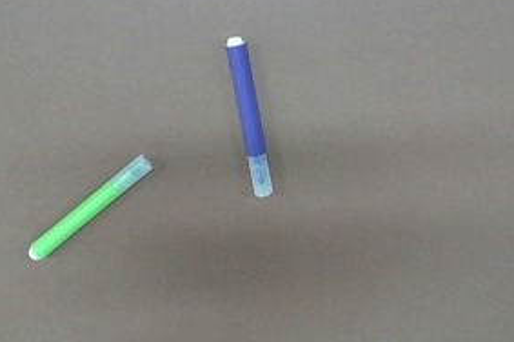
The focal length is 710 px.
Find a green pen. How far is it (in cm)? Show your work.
Position in the image: (77, 219)
Edges: (31, 257), (147, 161)
Size in pixels = sqrt((147 - 31)**2 + (257 - 161)**2) = 151 px
True size ~ 13.4 cm
Distance = focal length * true size / size in pixels = 710 * 13.4 / 151 = 63.0 cm
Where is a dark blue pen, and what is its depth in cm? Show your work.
Position in the image: (238, 50)
Edges: (234, 36), (264, 195)
Size in pixels = sqrt((264 - 234)**2 + (195 - 36)**2) = 162 px
True size ~ 13.4 cm
Distance = focal length * true size / size in pixels = 710 * 13.4 / 162 = 58.7 cm
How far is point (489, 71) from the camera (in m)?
0.566
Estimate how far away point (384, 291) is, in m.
0.611
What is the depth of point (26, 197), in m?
0.602
